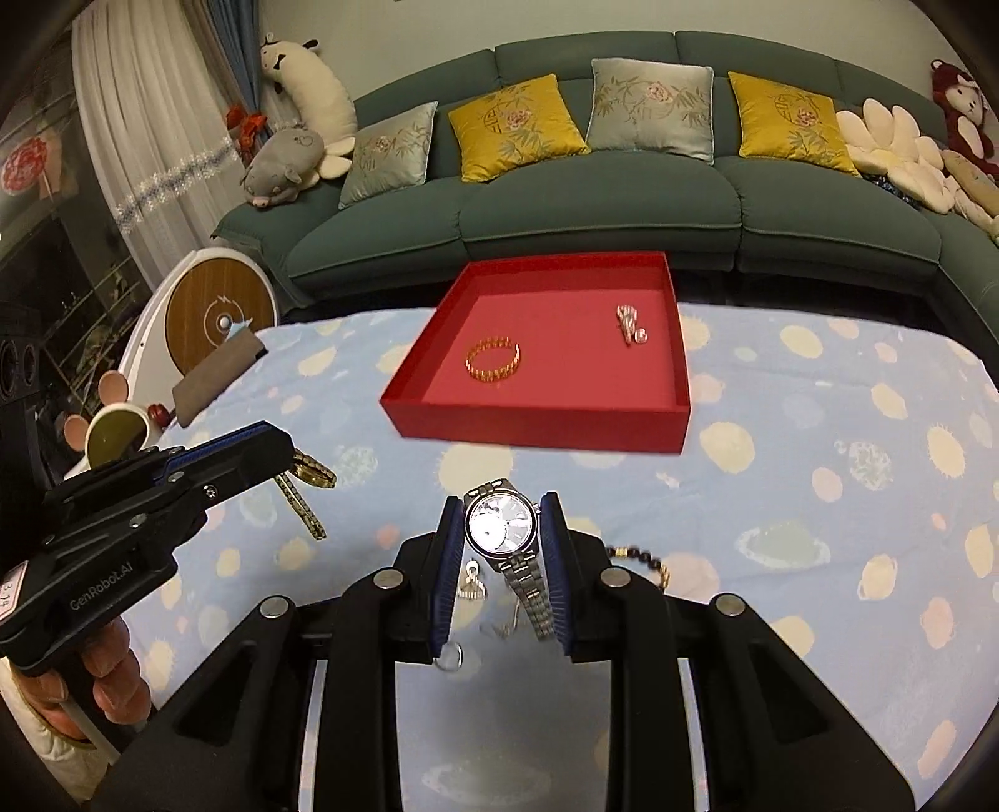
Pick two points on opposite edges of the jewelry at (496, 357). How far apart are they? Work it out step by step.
Real size ≈ 5.6 cm
Edge pixels: (466, 366), (519, 352)
Size in pixels = √((519 - 466)² + (366 - 352)²) = 55 px
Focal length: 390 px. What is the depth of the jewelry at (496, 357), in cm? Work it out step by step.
Distance from the camera = focal length × real size / size in pixels = 390 × 5.6 / 55 = 39.7 cm
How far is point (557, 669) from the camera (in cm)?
17.9
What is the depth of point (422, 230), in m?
0.950
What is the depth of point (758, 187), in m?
0.654
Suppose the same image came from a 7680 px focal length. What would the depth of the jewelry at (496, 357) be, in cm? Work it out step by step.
Distance from the camera = focal length × real size / size in pixels = 7680 × 5.6 / 55 = 782.0 cm
